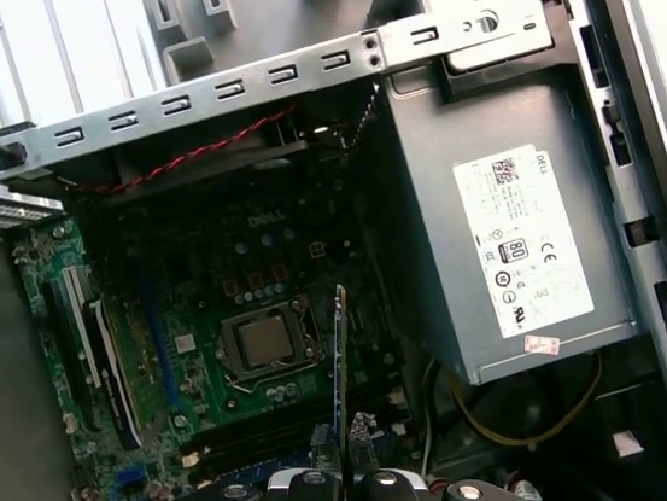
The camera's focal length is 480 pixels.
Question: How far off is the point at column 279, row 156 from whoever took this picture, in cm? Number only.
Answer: 20

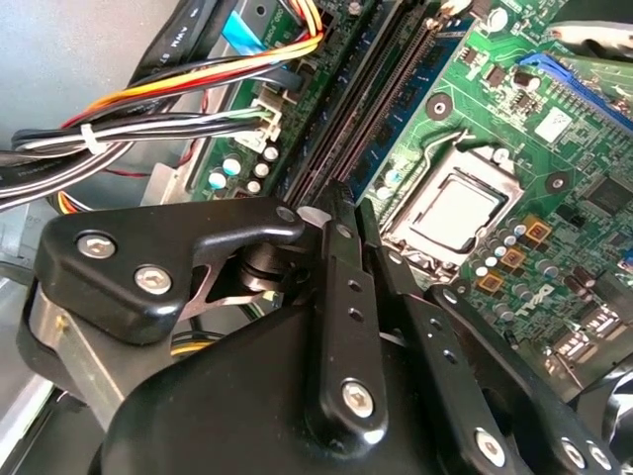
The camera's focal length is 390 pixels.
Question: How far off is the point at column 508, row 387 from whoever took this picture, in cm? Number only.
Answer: 10

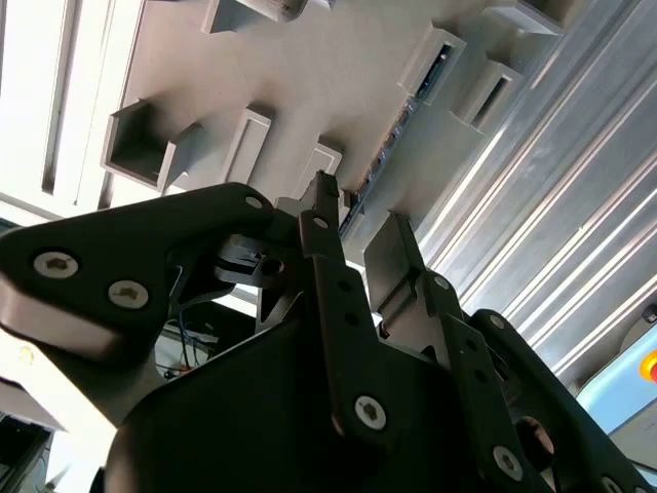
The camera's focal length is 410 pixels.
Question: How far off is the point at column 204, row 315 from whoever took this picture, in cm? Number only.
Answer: 124

